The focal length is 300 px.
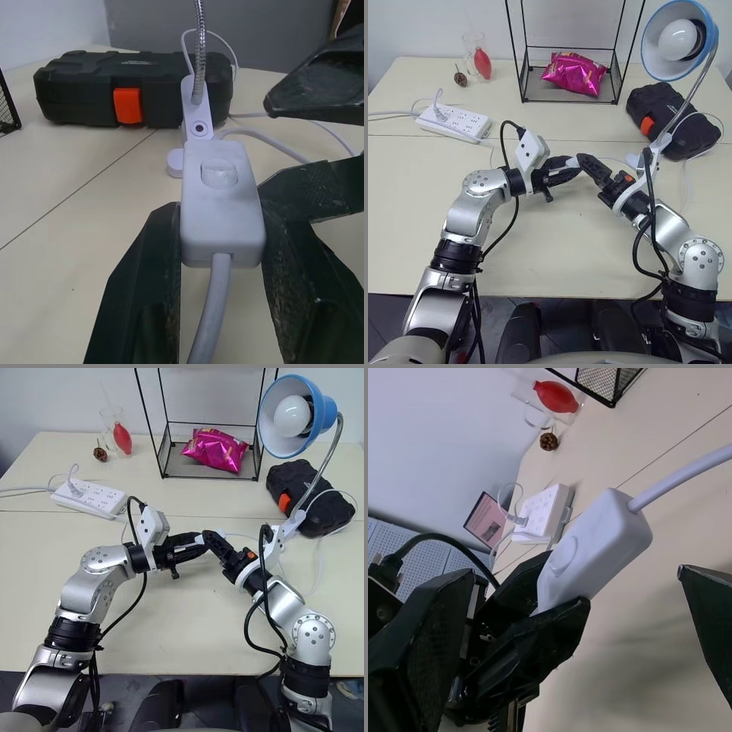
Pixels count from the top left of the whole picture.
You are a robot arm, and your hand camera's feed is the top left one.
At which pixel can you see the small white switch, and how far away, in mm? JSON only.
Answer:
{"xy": [222, 201], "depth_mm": 86}

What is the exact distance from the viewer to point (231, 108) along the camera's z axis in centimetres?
41.5

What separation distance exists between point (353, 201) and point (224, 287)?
8.4 cm

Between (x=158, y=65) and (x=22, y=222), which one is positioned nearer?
(x=22, y=222)

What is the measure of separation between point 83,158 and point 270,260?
0.283 metres

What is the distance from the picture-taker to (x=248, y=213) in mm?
83

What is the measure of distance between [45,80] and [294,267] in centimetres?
36.7

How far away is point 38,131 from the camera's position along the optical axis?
0.378 meters

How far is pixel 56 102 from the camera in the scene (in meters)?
0.363

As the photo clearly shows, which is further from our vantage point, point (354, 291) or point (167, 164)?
point (167, 164)

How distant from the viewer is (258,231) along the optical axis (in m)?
0.079

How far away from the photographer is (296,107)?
0.068m

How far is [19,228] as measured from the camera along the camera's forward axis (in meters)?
0.241

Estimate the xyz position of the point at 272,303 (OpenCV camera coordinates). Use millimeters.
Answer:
(23, 31, 75)

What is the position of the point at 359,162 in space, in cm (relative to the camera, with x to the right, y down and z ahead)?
(8.2, -0.9, 13.4)

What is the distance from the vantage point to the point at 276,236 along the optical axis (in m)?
0.074

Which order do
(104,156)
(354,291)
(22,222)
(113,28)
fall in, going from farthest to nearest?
(113,28), (104,156), (22,222), (354,291)
